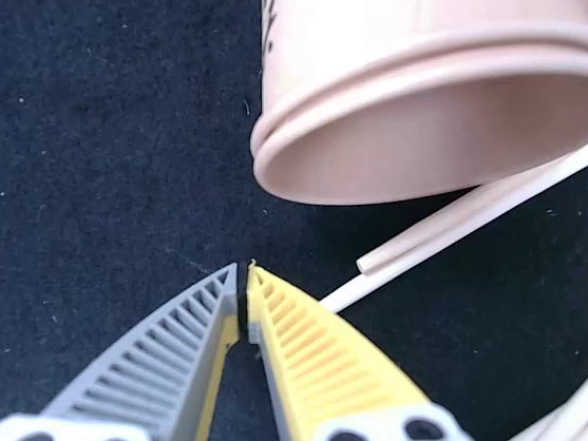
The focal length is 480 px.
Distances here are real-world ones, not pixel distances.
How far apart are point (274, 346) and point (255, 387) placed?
0.143 ft

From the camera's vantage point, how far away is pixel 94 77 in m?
0.142

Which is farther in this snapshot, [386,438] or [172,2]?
[172,2]

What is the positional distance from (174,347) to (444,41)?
7.7 centimetres

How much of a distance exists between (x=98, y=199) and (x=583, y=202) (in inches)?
5.68

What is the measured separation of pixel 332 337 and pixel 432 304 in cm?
5.1

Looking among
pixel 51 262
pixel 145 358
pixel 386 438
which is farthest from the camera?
pixel 51 262

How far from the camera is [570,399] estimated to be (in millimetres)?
142

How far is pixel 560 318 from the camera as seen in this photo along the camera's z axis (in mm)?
146

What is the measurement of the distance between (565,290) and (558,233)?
17 millimetres

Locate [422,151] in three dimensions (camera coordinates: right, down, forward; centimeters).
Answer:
(3.5, -1.9, 13.1)

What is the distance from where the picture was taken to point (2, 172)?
139 millimetres

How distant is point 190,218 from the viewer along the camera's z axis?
141 mm

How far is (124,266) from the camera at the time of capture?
139mm

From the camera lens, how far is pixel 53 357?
0.136 metres

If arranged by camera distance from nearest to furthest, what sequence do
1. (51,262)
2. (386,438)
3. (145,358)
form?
(386,438), (145,358), (51,262)

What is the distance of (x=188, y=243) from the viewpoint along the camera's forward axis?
5.53 inches

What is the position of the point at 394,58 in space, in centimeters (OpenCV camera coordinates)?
(1.7, -2.8, 8.2)

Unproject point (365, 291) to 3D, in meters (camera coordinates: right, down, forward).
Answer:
(0.021, 0.021, 0.141)

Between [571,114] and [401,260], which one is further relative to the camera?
[401,260]

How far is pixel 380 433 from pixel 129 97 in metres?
0.115

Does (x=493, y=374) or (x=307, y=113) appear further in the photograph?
(x=493, y=374)

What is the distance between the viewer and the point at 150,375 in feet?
0.297
